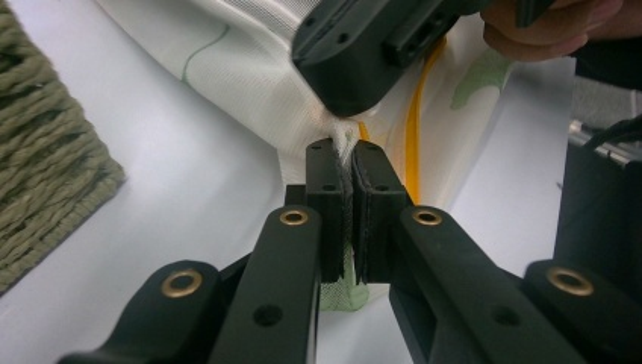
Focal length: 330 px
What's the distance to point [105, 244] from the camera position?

roughly 12 cm

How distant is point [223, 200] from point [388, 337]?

roughly 8 cm

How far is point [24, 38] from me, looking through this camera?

roughly 8 cm

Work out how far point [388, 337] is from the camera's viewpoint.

roughly 12 cm

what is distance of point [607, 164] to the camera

roughly 29 cm

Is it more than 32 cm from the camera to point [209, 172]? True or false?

false

